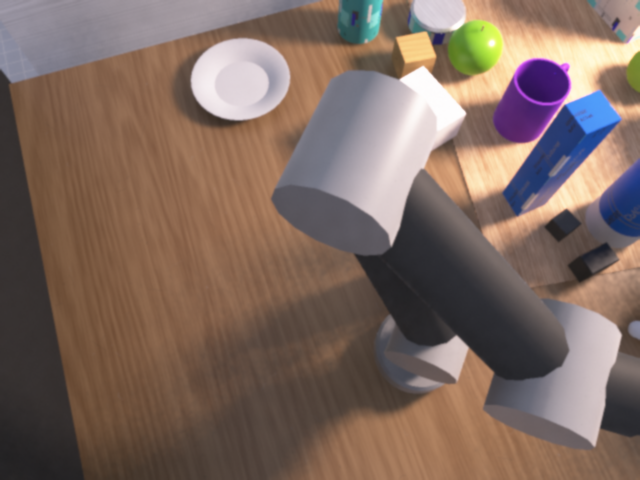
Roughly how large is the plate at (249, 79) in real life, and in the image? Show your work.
Actual size ~ 14.4 cm
Edges: (191, 79), (289, 79)
Size in the image = 289 - 191 = 98 px
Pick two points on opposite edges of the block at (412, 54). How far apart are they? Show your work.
Actual size ~ 6.2 cm
Edges: (392, 59), (433, 51)
Size in the image = sqrt((433 - 392)**2 + (59 - 51)**2) = 42 px
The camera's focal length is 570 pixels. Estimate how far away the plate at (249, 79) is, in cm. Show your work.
Distance = focal length * actual size / size in the image = 570 * 14.4 / 98 = 83.8 cm
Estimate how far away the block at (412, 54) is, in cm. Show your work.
Distance = focal length * actual size / size in the image = 570 * 6.2 / 42 = 84.1 cm
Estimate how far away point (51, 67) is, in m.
1.124
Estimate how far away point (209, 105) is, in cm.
82.7
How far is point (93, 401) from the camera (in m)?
0.688
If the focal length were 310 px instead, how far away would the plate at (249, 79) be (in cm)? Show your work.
Distance = focal length * actual size / size in the image = 310 * 14.4 / 98 = 45.6 cm
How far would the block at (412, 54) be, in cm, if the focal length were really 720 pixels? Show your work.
Distance = focal length * actual size / size in the image = 720 * 6.2 / 42 = 106.3 cm
